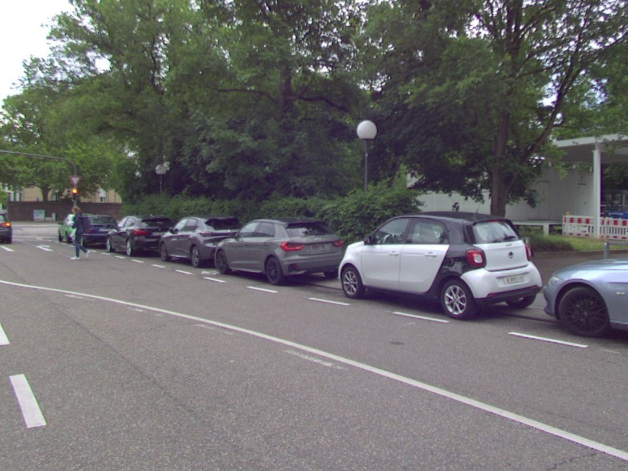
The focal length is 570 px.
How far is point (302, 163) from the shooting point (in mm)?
19847

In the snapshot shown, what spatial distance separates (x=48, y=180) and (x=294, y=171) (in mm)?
52189

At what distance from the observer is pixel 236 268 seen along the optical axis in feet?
44.9

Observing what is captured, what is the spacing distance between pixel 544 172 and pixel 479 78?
840 centimetres

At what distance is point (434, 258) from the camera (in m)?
8.75

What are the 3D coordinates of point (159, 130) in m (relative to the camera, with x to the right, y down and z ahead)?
(-7.64, -5.05, 27.95)

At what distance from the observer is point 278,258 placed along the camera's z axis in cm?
1206

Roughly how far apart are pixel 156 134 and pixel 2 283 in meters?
17.8

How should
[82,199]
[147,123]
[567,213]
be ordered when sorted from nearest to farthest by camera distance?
[147,123], [567,213], [82,199]

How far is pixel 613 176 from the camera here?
39532 millimetres

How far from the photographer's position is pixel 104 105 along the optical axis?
28959 millimetres

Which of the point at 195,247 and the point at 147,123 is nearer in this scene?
the point at 195,247

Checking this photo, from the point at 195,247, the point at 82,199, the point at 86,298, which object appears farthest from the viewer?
the point at 82,199

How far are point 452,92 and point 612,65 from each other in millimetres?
6341

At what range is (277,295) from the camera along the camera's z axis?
35.5 ft

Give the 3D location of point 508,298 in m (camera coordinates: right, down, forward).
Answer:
(2.85, 0.89, 8.44)

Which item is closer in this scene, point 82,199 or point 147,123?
point 147,123

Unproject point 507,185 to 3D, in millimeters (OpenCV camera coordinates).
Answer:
(5606, -1421, 16512)

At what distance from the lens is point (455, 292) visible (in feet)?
28.1

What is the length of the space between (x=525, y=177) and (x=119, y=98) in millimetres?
20436

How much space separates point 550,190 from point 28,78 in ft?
96.6

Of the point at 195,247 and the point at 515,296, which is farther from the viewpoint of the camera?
the point at 195,247

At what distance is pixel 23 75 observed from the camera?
28.6m
